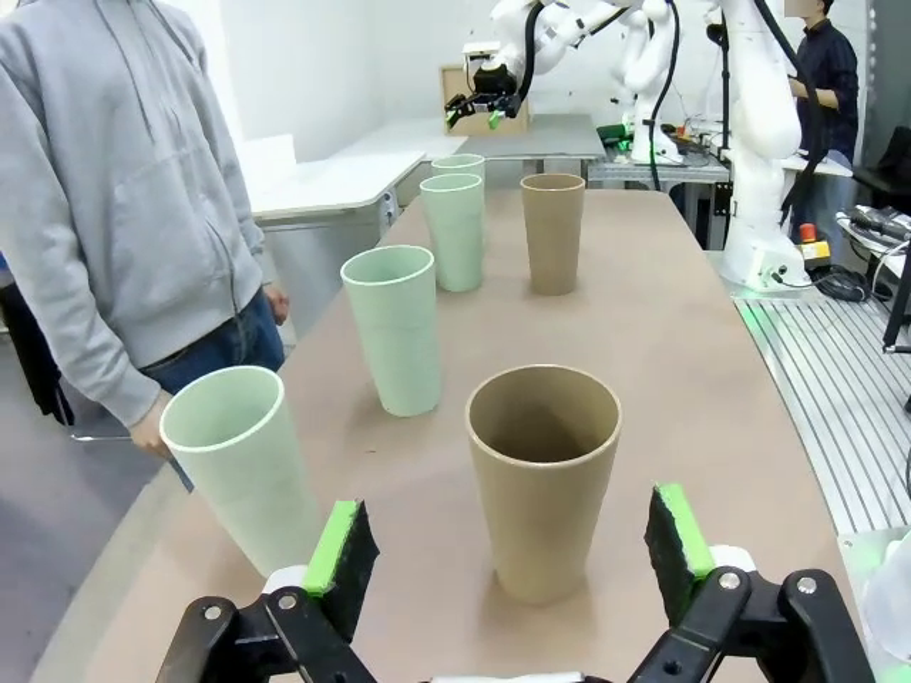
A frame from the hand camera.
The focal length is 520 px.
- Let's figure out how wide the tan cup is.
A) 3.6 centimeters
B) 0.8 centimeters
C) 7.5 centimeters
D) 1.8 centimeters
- C
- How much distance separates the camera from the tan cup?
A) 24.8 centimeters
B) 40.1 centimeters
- A
